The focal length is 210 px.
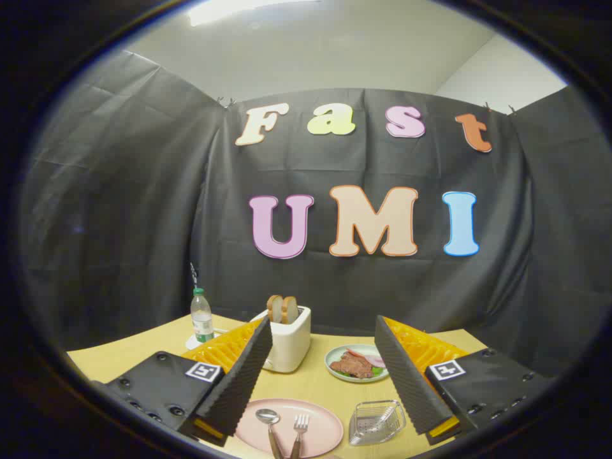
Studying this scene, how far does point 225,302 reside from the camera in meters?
0.86

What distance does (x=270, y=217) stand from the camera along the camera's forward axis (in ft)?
2.74

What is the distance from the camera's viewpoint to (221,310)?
85.5 cm

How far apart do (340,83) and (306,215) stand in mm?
865

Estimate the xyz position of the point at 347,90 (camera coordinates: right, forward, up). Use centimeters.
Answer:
(18.3, 81.0, 81.1)

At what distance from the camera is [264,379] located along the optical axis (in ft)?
1.26

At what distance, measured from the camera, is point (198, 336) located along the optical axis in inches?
19.23

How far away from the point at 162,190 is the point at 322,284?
86.3 centimetres

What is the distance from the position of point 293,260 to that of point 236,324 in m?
0.38

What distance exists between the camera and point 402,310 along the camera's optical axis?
26.30 inches

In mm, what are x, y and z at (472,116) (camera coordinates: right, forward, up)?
(795, 624, 666)

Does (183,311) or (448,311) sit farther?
(183,311)

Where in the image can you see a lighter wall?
(498, 80)

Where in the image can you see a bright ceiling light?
(234, 9)

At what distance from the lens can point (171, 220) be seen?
0.83m

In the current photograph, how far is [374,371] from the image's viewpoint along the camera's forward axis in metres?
0.38

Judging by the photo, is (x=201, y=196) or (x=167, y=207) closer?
(x=167, y=207)

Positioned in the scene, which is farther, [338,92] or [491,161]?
[338,92]

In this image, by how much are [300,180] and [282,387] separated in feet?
2.63
